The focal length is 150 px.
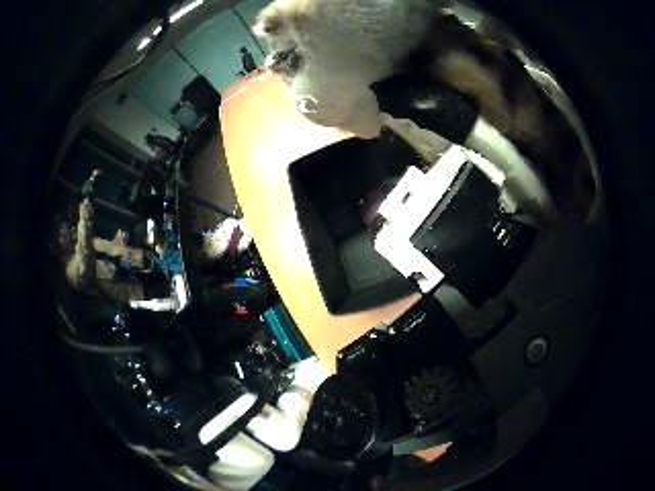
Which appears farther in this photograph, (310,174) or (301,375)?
(301,375)

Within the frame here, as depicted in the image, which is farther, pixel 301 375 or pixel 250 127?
pixel 250 127

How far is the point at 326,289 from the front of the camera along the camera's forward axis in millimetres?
215

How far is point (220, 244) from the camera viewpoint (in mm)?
1182

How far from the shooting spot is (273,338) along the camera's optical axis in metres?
0.533

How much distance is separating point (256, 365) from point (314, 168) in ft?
2.835

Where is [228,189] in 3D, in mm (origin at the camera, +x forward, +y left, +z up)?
(2084, 1534, 814)

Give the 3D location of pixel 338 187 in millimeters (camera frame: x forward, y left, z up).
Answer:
(389, -35, 141)

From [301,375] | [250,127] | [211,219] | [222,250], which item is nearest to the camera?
[301,375]

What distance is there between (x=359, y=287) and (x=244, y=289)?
0.763 metres

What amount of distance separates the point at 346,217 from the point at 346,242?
82 millimetres

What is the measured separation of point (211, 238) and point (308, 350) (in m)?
1.294

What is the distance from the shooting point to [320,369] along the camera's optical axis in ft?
1.461

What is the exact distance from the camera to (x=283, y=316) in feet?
1.852

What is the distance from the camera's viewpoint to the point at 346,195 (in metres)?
0.434

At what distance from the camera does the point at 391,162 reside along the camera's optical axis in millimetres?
341

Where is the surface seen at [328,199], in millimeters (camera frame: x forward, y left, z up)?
(432, -9, 120)

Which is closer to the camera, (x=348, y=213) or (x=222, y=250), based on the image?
(x=348, y=213)

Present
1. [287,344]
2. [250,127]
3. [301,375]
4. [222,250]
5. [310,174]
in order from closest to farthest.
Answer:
1. [310,174]
2. [301,375]
3. [287,344]
4. [250,127]
5. [222,250]

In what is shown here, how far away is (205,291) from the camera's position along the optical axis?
0.605 meters

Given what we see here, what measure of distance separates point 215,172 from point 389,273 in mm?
3219

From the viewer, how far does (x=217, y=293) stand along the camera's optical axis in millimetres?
666

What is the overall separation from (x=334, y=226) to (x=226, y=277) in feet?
3.985
